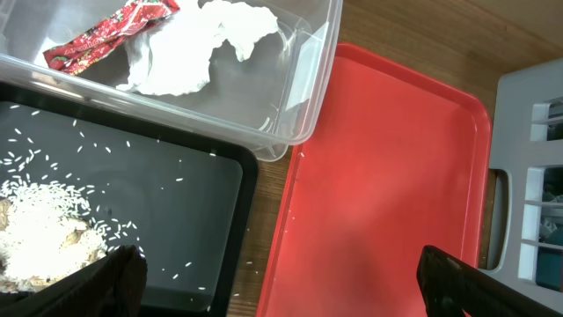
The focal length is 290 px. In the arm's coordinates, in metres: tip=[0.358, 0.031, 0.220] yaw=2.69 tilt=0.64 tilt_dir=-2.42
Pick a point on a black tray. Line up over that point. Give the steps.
Black tray: pixel (188, 216)
Where the gripper would land: (223, 215)
Gap right in the picture ≈ -0.037 m
Gap up in the picture ≈ -0.001 m
Picture right, in the arm's axes = (cos(yaw), sin(yaw)) = (cos(2.69), sin(2.69)) = (-0.900, 0.436)
Picture up, in the arm's axes = (-sin(yaw), cos(yaw)) = (-0.436, -0.900)
Move = gap right × picture right + gap up × picture up = -0.037 × (-0.900, 0.436) + (-0.001) × (-0.436, -0.900) = (0.034, -0.015) m
Goal = tip + move = (0.358, 0.031) + (0.034, -0.015) = (0.392, 0.016) m
Length of the move = √(0.034² + (-0.015)²) = 0.037 m
Lined up already (within 0.02 m)? 0.037 ≥ 0.02, so no
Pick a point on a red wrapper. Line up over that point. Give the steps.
Red wrapper: pixel (71, 57)
Where the gripper would land: (223, 215)
Gap right in the picture ≈ -0.148 m
Gap up in the picture ≈ 0.147 m
Picture right, in the arm's axes = (cos(yaw), sin(yaw)) = (cos(2.69), sin(2.69)) = (-0.900, 0.436)
Picture up, in the arm's axes = (-sin(yaw), cos(yaw)) = (-0.436, -0.900)
Move = gap right × picture right + gap up × picture up = -0.148 × (-0.900, 0.436) + 0.147 × (-0.436, -0.900) = (0.069, -0.197) m
Goal = tip + move = (0.358, 0.031) + (0.069, -0.197) = (0.427, -0.166) m
Length of the move = √(0.069² + (-0.197)²) = 0.209 m
Lined up already (within 0.02 m)? 0.209 ≥ 0.02, so no
